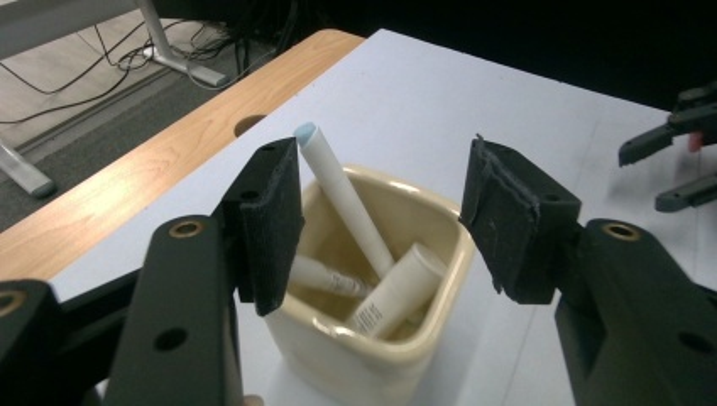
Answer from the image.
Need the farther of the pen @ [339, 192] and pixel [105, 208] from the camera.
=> pixel [105, 208]
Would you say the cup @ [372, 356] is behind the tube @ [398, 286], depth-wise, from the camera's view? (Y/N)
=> N
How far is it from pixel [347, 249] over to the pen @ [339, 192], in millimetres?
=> 52
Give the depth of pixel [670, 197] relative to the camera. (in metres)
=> 0.267
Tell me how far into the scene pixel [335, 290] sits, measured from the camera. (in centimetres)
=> 17.1
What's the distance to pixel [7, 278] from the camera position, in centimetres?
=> 27.9
